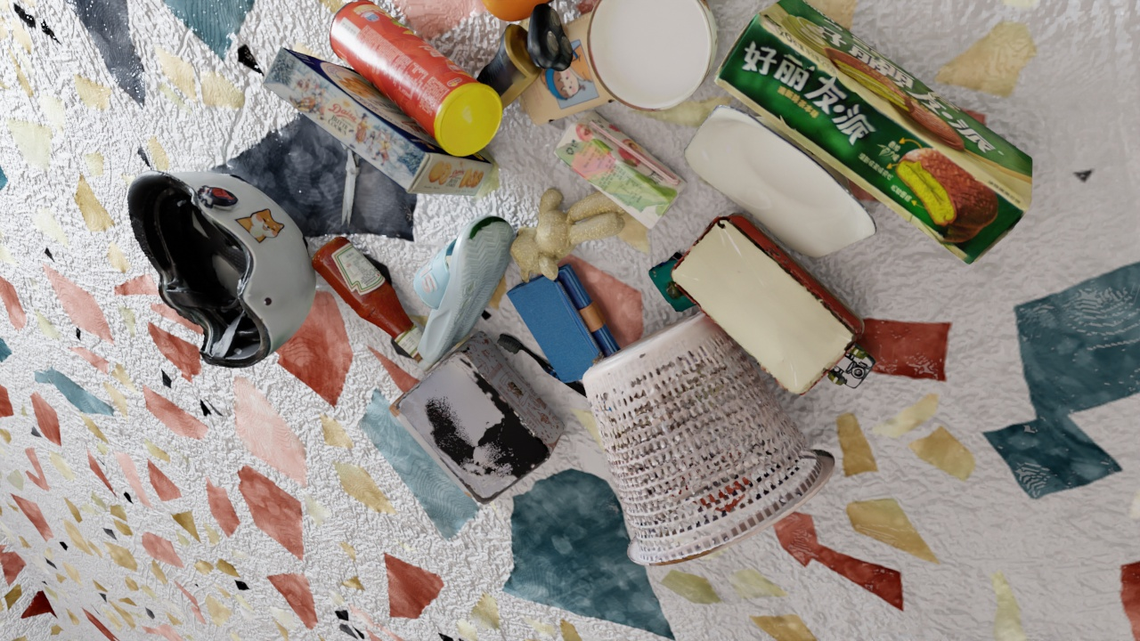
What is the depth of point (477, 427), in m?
1.006
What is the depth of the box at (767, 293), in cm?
75.0
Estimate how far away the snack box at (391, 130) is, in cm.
82.8
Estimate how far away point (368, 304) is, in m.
1.030
